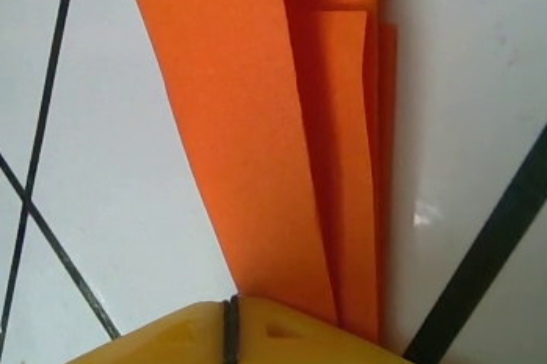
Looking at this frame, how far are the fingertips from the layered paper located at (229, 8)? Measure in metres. 0.049
